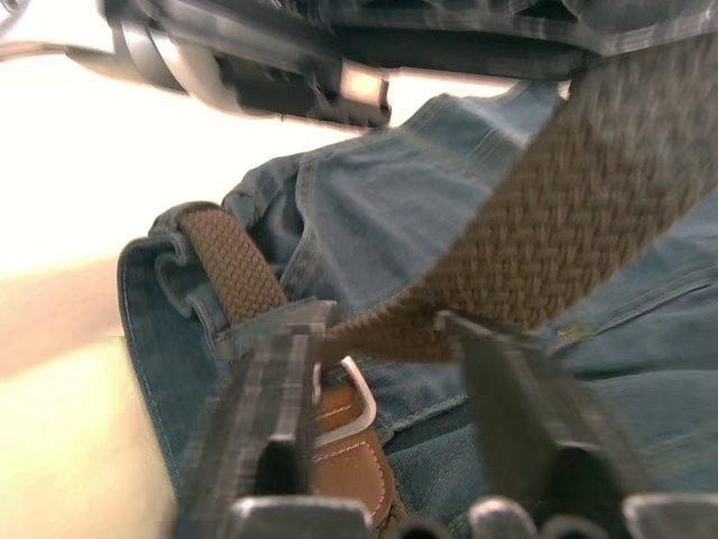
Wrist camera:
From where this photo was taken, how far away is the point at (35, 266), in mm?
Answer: 232
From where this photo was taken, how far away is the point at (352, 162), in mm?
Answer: 354
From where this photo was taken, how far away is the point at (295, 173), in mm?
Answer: 328
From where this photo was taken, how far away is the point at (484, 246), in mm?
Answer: 99
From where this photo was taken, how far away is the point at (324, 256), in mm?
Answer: 267
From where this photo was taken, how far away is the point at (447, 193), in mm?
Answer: 342
